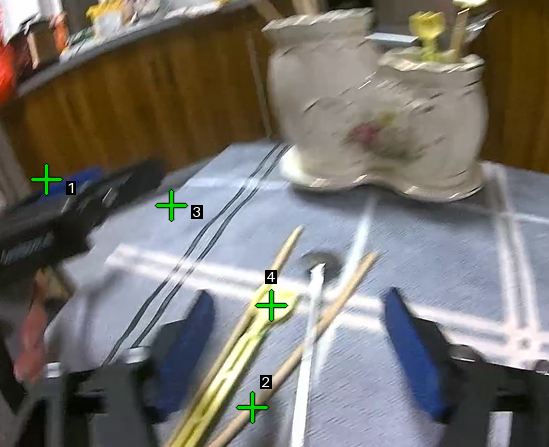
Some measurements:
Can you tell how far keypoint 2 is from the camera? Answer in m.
0.14 metres.

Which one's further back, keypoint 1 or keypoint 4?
Keypoint 1.

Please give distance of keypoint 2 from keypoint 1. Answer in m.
1.49 metres.

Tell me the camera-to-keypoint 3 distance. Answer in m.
0.31 metres.

